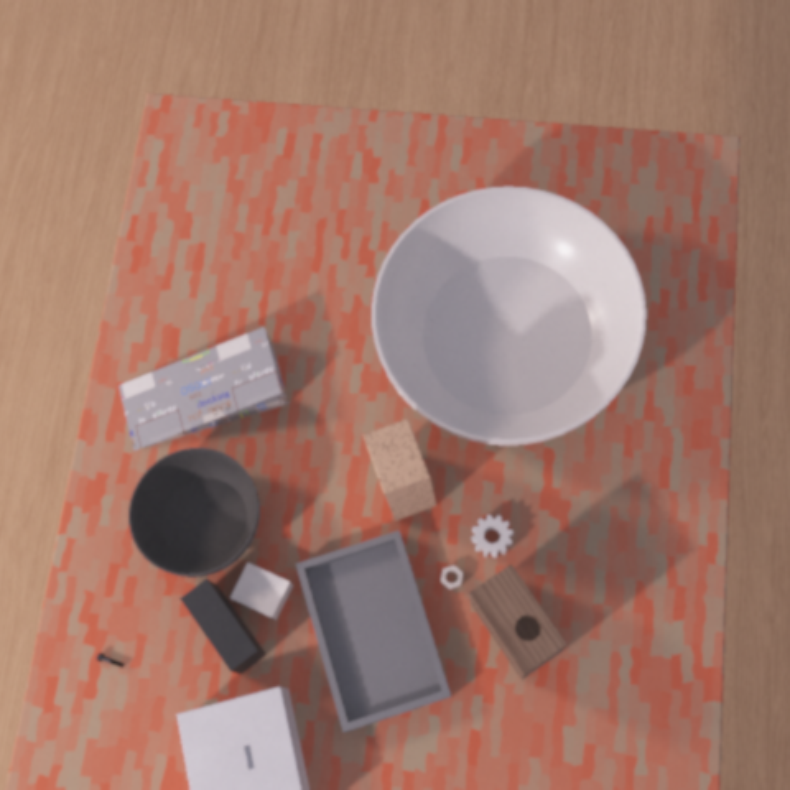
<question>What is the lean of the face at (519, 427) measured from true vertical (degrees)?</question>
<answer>~47 deg</answer>
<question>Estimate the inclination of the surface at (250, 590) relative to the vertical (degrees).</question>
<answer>~90 deg</answer>
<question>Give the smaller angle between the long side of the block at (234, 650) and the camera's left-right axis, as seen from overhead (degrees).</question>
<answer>~53 deg</answer>
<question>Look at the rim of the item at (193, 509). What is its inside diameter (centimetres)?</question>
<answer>~10.0 cm</answer>
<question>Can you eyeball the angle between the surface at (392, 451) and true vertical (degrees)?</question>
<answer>~90 deg</answer>
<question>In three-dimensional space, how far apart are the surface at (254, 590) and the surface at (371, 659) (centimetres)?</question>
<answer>~10.7 cm</answer>
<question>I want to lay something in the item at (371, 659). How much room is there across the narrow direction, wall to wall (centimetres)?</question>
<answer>~7.5 cm</answer>
